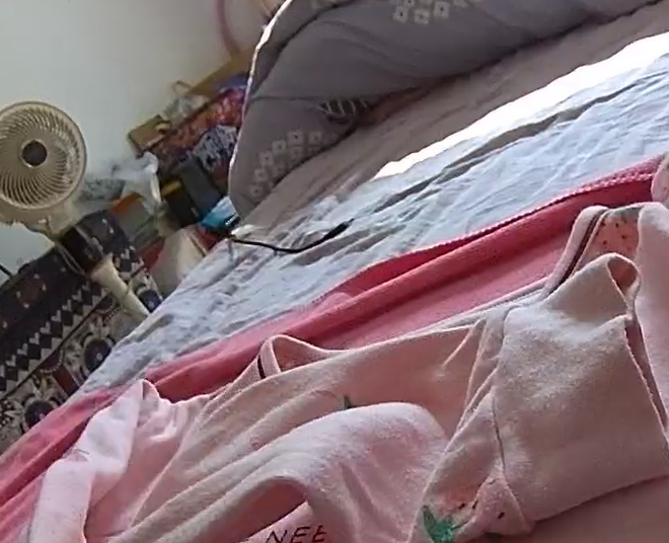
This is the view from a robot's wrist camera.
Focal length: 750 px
### Tell me the distance from the viewpoint to the spot at (186, 256).
A. 48.8 cm B. 97.3 cm C. 194.0 cm
C

### Where along the depth axis is the spot at (263, 19), counting from the camera?
A. 463.9 cm B. 263.9 cm C. 150.1 cm D. 85.4 cm
B

### how far past the spot at (9, 541) is the spot at (9, 395), depth-wise
A. 487.4 cm B. 105.0 cm C. 1050.3 cm D. 226.2 cm
B

### Which is farther out, the spot at (551, 374) or the spot at (249, 186)?
A. the spot at (249, 186) B. the spot at (551, 374)
A

### How much distance separates the camera from the spot at (263, 186)?
A. 113.2 cm B. 60.2 cm C. 32.1 cm
A

### Checking: how far is the spot at (263, 186) from the spot at (263, 19)?
A. 170.7 cm B. 363.2 cm
A

